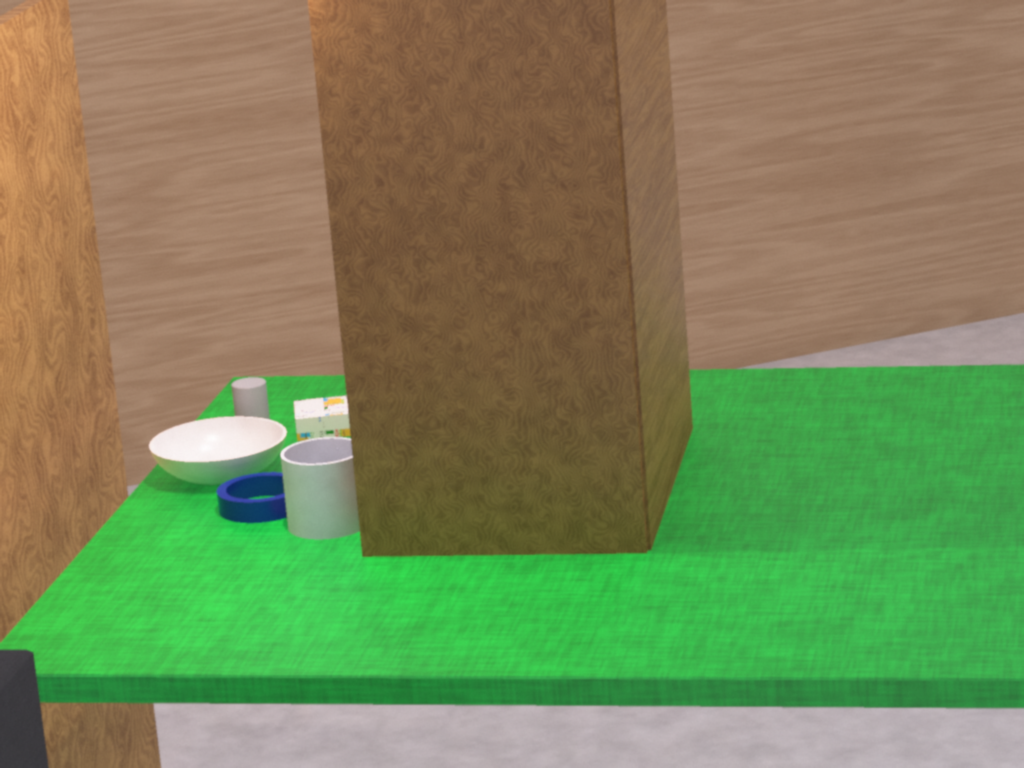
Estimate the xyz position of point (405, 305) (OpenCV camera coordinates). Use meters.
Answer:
(-0.107, -0.079, 3.126)

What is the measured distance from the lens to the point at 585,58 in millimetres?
3016

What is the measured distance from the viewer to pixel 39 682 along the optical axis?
2.985m

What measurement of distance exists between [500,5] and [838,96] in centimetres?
360.1

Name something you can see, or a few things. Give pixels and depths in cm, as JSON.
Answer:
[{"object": "bowl", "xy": [218, 448], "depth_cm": 355.4}, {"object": "mug", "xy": [320, 488], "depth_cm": 326.2}]

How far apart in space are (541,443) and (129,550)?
0.473m

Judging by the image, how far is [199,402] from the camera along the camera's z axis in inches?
244.07

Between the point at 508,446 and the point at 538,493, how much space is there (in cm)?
5.8

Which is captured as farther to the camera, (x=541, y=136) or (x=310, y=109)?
(x=310, y=109)

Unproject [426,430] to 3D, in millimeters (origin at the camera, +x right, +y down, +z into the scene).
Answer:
(-87, 47, 3165)

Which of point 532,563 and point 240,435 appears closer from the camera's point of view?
point 532,563

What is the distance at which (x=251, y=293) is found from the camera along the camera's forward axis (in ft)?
20.274

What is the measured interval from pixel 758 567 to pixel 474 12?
61.9 cm

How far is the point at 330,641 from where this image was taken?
3.006 metres

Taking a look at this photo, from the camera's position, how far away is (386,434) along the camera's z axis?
3.173 meters

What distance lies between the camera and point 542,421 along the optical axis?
3141mm

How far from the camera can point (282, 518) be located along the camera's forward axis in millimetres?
3349
